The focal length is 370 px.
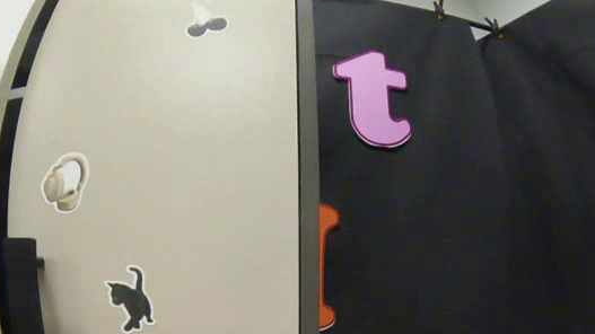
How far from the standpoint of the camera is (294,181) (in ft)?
0.990

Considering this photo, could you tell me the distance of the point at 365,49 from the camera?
921mm

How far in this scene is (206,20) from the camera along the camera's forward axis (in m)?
0.319

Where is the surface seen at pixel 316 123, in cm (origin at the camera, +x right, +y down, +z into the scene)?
(1.8, -4.6, 33.1)

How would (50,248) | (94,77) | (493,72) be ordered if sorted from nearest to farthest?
(50,248), (94,77), (493,72)

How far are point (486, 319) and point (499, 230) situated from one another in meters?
0.257

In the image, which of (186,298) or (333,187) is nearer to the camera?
(186,298)

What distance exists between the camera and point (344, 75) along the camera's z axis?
0.851m

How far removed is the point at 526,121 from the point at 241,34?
0.890 meters

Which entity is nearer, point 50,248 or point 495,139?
point 50,248

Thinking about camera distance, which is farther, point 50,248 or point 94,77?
point 94,77

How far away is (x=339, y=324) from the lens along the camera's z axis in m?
0.682

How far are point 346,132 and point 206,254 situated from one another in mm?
607

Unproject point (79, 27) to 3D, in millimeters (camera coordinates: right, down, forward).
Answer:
(-210, -172, 289)

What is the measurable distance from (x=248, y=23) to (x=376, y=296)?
647mm

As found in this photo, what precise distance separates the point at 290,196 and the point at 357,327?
1.785ft

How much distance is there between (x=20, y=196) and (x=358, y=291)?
25.99 inches

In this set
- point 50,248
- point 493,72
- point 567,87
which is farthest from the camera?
point 493,72

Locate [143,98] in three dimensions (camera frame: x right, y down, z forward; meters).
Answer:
(-0.127, -0.070, 0.282)

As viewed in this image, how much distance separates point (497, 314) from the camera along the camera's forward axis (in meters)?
0.730

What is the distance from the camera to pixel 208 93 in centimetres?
29.8

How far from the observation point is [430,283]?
73.8cm

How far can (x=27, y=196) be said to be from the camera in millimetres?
230
